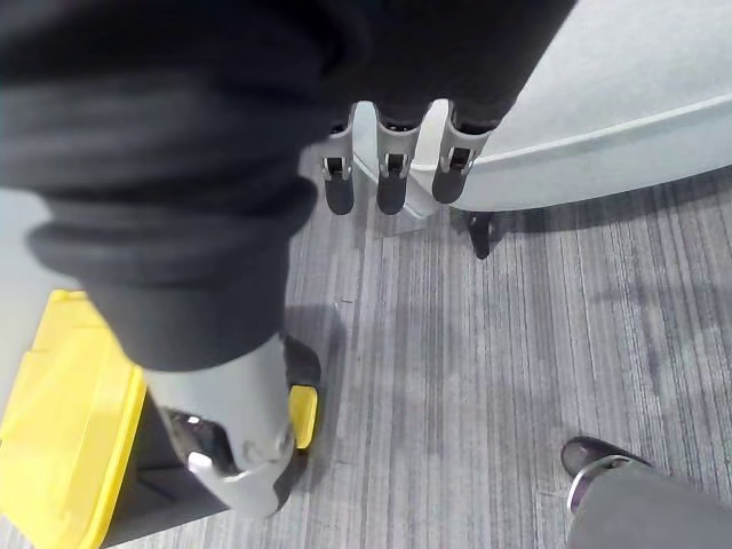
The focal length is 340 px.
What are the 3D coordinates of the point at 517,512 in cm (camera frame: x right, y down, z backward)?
(23.1, 32.6, -49.6)

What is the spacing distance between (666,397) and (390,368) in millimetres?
409

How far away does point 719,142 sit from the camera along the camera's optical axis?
0.854ft

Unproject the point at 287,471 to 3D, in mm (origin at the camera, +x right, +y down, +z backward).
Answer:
(-15, 41, -77)

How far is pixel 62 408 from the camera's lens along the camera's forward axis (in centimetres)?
42.3

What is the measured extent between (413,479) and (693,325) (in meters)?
0.47

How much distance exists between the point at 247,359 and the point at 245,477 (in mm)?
30

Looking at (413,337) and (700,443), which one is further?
(413,337)

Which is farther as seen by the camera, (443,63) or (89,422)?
(89,422)

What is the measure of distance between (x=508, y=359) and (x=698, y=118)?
0.41 m

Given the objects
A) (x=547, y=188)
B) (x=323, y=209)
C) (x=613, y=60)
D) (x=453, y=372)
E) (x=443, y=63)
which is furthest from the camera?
(x=323, y=209)

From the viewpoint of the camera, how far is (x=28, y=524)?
379 mm

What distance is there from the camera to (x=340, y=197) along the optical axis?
0.15 metres

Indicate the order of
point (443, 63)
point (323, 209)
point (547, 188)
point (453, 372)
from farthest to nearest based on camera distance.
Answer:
point (323, 209) > point (453, 372) > point (547, 188) > point (443, 63)

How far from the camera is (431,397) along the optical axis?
615mm

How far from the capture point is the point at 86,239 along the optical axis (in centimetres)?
4.9

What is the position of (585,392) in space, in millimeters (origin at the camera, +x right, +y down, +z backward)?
(330, 155, -502)

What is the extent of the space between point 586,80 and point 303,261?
752mm

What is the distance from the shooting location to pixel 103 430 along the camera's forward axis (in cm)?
38.6

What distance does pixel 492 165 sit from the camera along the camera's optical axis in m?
0.31

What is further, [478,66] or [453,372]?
[453,372]

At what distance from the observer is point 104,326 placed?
0.45 m
